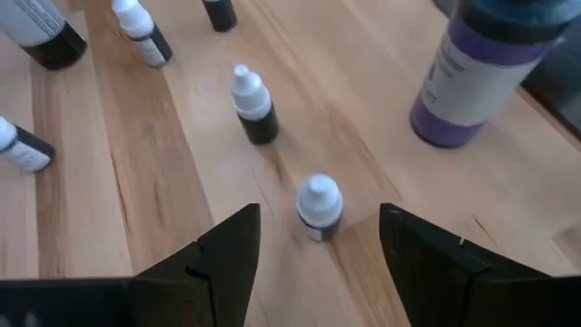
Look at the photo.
Input: In a top-to-bottom list of what's in the photo, would the tiny bottle located at <252, 104> be placed after the white-capped small bottle located at <320, 198>?
Output: no
Input: Sorting by position in the frame with the lowest in the image listed first, which of the tiny bottle located at <252, 104> or the white-capped small bottle located at <320, 198> comes first?
Output: the white-capped small bottle
